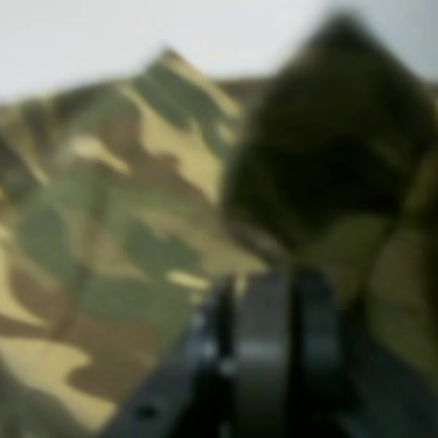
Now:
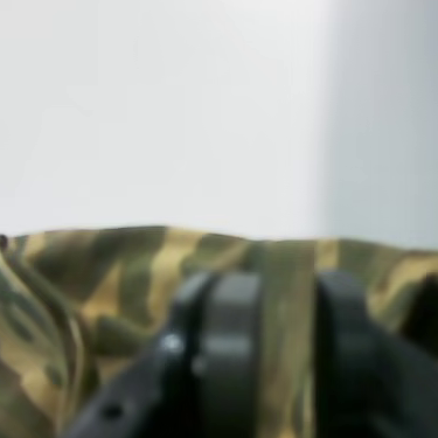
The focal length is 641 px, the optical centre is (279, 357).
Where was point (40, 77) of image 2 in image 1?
out of view
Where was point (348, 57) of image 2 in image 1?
out of view
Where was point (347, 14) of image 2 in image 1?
out of view
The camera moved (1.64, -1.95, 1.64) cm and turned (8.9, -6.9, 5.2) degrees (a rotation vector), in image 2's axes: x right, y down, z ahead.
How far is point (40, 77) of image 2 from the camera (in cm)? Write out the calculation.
In image 1: out of view, so can't triangulate
Depth by eye ≈ 32.0 cm
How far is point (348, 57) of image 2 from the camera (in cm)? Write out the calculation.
In image 1: out of view, so can't triangulate
Depth by eye ≈ 24.2 cm
